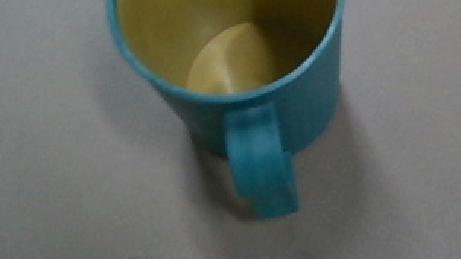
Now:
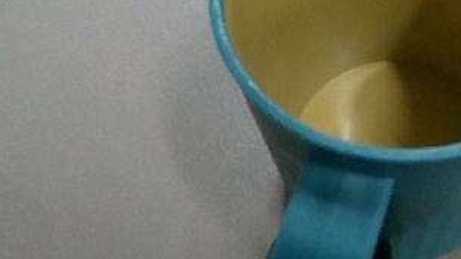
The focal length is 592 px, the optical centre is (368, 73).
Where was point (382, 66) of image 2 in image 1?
[242, 27]
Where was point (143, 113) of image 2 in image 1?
[73, 100]
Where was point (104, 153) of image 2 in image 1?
[51, 135]
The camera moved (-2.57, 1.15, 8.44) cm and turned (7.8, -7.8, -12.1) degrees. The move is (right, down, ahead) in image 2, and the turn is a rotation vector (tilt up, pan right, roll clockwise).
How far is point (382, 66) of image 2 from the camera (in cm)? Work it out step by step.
Match in image 1: (242, 27)
Lens distortion: small
Without the rotation = (242, 27) rotated by (-7.8, 7.8, 12.1) degrees = (328, 91)
Disparity in x = 328 - 382 = -54 px
Pixels from centre = 328 - 368 = -40 px
Depth = (focal length * move right - pixels from centre * move ahead) / disparity = (592 * (-2.57) - (-40) * 8.44) / (-54) = (-1521.44 - (-337.6)) / (-54) = -1183.84 / (-54) = 21.9 cm
